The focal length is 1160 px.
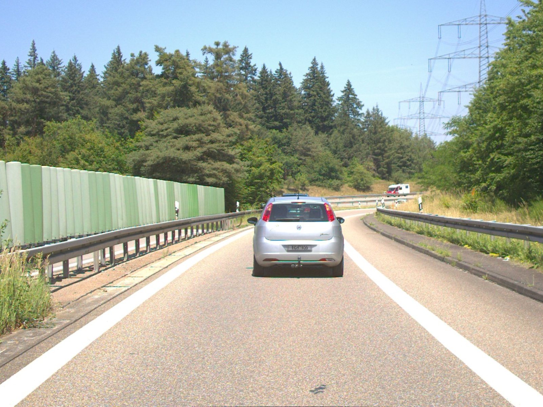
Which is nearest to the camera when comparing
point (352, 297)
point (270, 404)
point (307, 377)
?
point (270, 404)

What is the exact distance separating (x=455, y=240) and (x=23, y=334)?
2224 cm

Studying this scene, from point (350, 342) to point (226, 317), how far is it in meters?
2.66

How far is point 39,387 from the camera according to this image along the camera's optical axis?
894 centimetres

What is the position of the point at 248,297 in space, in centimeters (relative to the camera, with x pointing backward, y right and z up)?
(-1704, -33, -136)

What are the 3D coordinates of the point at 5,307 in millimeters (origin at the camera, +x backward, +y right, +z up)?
(-12010, -2742, -1064)

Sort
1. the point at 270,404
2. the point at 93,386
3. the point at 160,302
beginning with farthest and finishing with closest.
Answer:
the point at 160,302
the point at 93,386
the point at 270,404

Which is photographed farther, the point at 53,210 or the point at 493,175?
the point at 493,175

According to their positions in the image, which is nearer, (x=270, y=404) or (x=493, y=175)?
(x=270, y=404)

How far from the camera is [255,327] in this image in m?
13.2

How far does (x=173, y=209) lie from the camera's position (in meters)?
33.1

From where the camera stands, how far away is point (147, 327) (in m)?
13.1

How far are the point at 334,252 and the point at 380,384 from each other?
10.7 metres

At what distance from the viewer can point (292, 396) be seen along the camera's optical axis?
28.6ft

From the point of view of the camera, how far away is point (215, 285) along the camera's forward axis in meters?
19.1

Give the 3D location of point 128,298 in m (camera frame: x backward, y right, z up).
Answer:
(-16.61, -2.03, -1.34)

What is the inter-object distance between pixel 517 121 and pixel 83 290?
44.7 m

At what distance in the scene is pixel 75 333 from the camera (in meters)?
12.3

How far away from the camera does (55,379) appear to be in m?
9.72

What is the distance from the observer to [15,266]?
12783 millimetres

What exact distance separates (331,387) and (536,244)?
15.8m

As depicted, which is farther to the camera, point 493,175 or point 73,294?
point 493,175

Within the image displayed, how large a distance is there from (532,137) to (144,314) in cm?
4633
